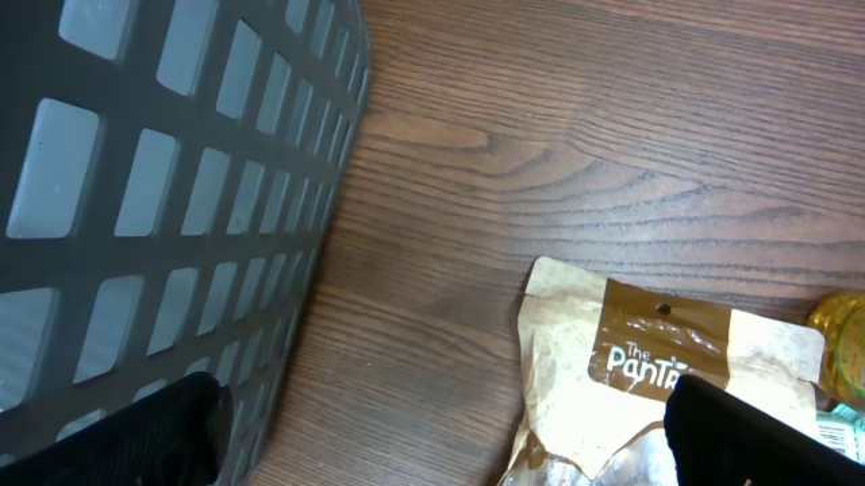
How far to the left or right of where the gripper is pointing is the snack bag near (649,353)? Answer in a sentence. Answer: Lining my fingers up with the snack bag near (649,353) takes a sideways move of 4.6 in to the right.
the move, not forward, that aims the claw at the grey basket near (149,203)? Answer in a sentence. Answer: To line the gripper up with the grey basket near (149,203), it should move 2.9 in to the left and 1.3 in up.
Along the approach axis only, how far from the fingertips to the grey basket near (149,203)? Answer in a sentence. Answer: In the pointing direction, the distance still to close between the jaws and the grey basket near (149,203) is 1.4 in.
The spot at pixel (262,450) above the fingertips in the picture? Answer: No.
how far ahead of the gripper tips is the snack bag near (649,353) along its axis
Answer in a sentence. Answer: Depth-wise, along the approach, the snack bag near (649,353) lies in front of the fingers by 4.5 in.
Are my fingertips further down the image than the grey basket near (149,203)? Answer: Yes.
